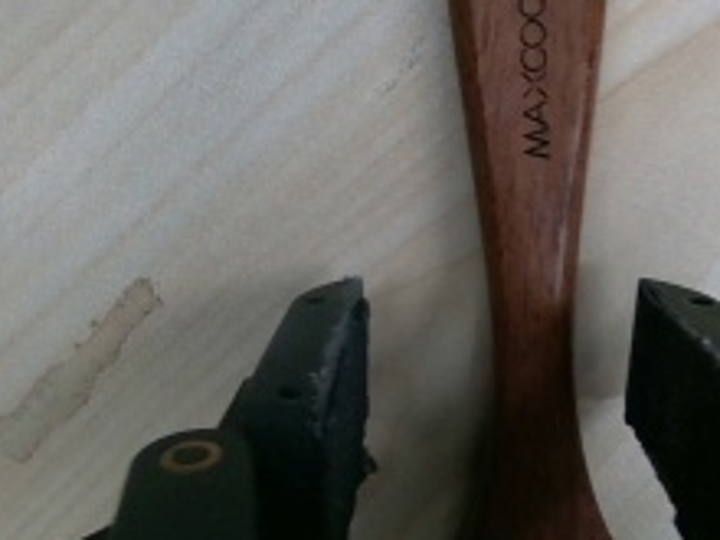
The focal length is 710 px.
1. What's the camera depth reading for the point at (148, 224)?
approximately 11.8 cm
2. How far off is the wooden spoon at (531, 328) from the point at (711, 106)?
approximately 4.9 cm
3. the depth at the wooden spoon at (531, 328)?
approximately 9.1 cm
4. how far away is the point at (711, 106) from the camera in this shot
approximately 10.6 cm
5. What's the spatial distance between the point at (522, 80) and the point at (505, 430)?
approximately 4.5 cm
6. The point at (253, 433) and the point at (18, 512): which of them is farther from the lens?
the point at (18, 512)
